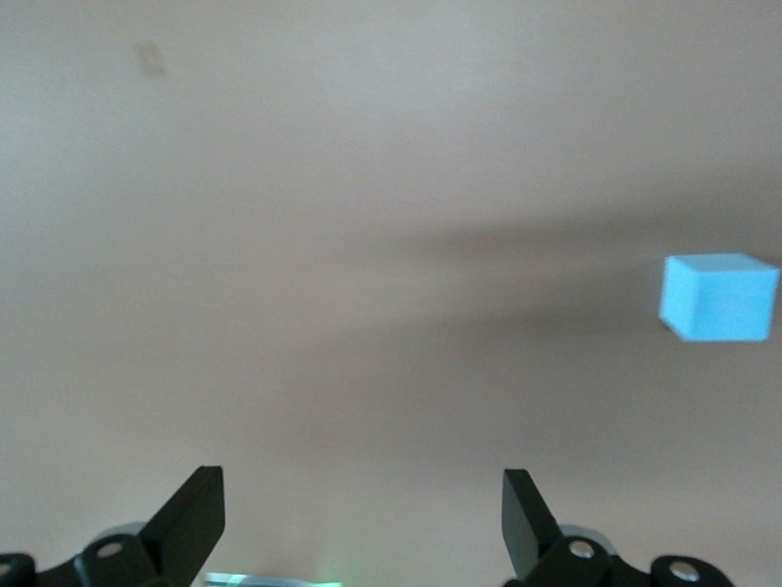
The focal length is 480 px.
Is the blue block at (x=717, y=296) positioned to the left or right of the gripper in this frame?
right

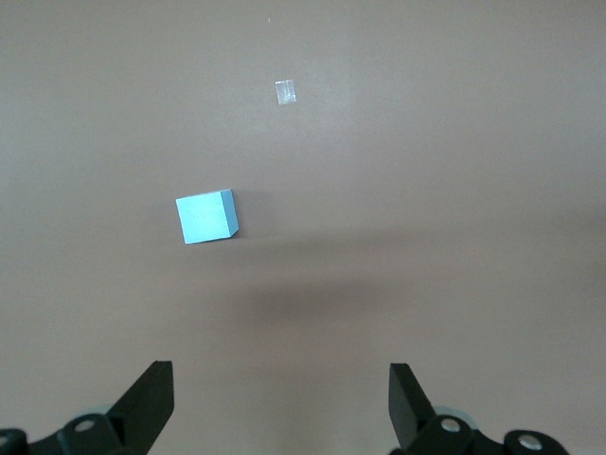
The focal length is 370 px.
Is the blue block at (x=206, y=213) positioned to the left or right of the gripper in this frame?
left

